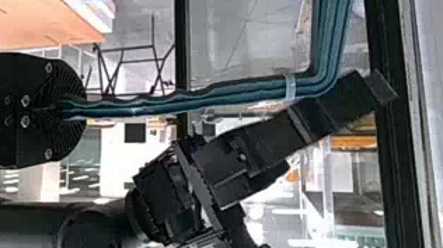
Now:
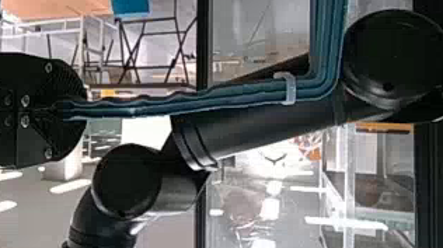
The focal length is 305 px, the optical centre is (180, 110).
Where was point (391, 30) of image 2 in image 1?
moved
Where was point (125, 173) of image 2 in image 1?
moved
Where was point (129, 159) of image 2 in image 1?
moved
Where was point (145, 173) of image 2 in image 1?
moved
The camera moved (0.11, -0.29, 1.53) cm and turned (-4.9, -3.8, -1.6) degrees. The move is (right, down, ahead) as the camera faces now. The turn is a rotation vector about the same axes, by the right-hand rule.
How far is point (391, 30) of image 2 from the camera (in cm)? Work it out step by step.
Match in image 1: it moved, so can't triangulate
Depth by eye ≈ 22.2 cm
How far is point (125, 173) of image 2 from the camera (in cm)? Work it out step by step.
Match in image 1: it moved, so can't triangulate
Depth by eye ≈ 28.7 cm
